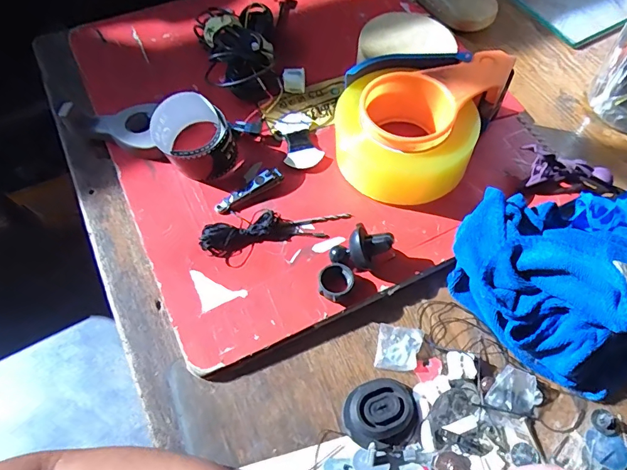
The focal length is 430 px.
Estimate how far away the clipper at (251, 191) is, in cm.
36.9
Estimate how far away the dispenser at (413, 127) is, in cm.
38.3
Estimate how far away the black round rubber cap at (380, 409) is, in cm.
29.7
